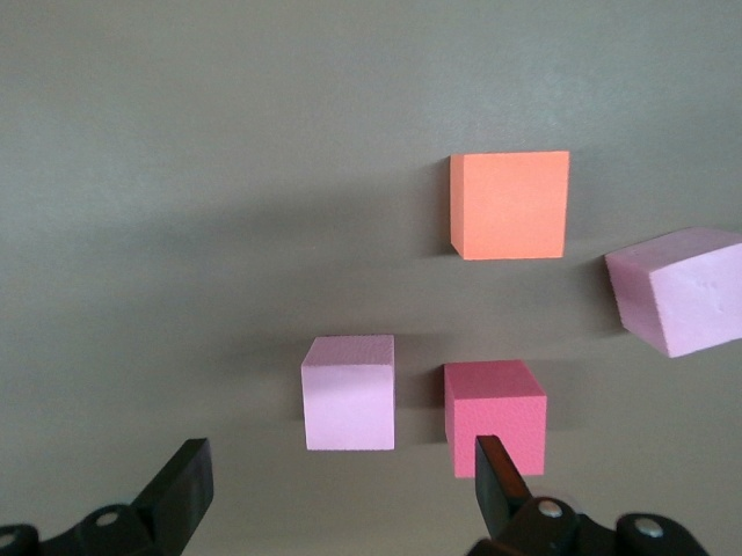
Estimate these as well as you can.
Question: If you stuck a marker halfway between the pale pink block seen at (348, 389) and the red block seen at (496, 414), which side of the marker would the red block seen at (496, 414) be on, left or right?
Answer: right

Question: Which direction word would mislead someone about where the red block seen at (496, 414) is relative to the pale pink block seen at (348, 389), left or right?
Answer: left

